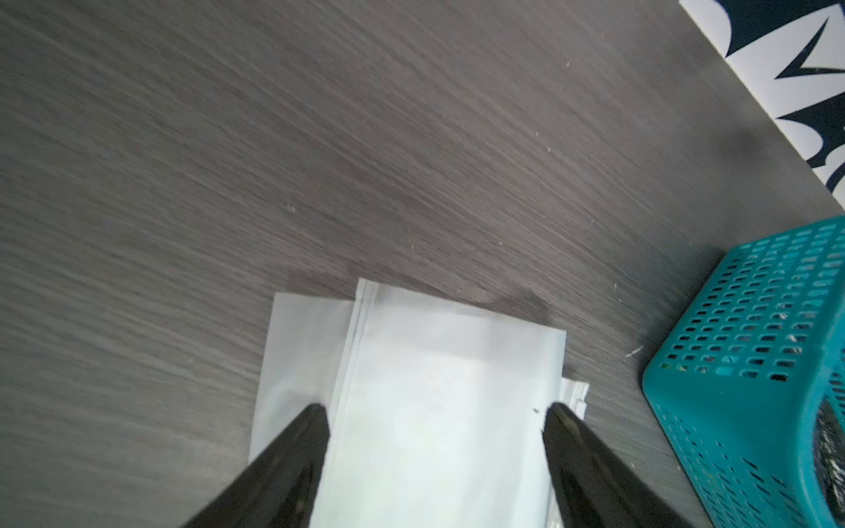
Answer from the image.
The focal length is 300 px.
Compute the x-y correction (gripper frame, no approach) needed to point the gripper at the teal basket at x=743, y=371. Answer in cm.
right 19.7, down 5.8
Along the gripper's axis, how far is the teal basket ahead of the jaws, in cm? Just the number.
7.2
